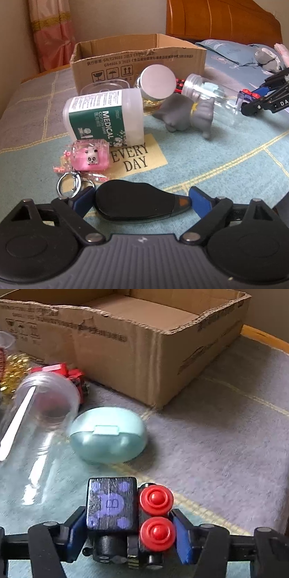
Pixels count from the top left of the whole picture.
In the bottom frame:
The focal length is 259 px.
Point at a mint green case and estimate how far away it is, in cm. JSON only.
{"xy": [109, 440], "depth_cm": 18.0}
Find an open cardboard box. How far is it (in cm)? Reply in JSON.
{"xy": [139, 355], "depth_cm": 19.0}
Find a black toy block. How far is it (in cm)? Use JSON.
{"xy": [113, 506], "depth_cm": 12.6}
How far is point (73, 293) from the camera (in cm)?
34.8
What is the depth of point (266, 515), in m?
0.166
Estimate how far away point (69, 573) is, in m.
0.142
